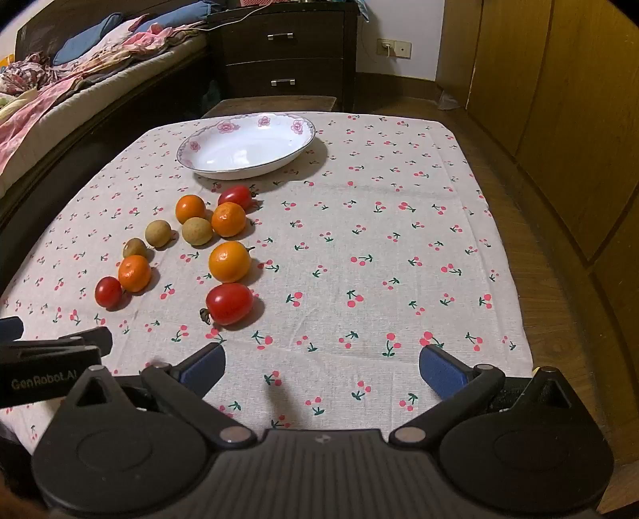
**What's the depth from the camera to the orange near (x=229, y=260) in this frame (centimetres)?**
Around 23.0cm.

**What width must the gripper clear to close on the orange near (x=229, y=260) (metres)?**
0.035m, roughly.

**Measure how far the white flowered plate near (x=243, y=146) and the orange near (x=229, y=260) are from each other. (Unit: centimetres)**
They're about 24.4cm apart.

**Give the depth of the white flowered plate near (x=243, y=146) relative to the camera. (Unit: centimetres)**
Approximately 39.4cm.

